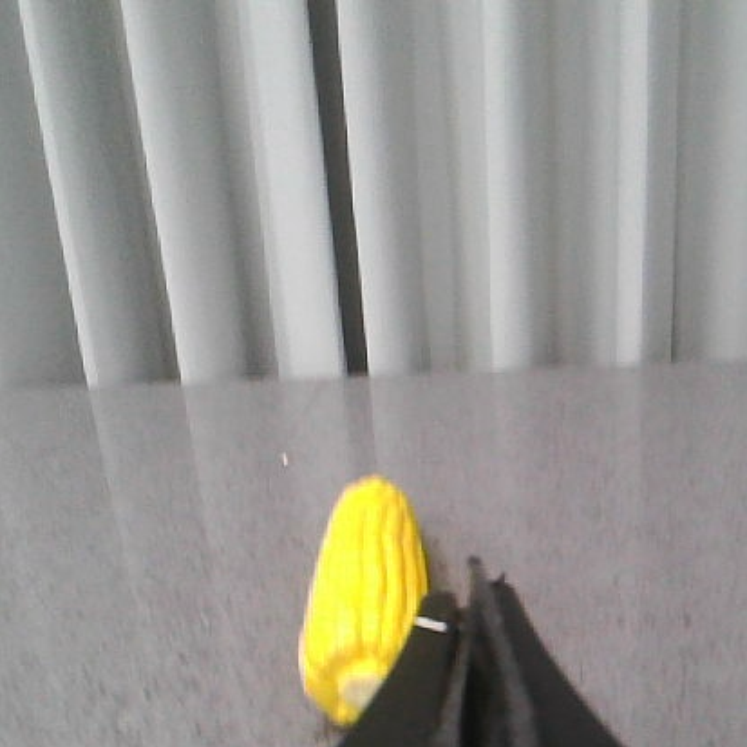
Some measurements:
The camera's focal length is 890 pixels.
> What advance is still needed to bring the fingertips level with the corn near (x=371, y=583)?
21.1 centimeters
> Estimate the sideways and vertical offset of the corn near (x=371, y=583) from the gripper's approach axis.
3.8 centimeters left; 11.8 centimeters down
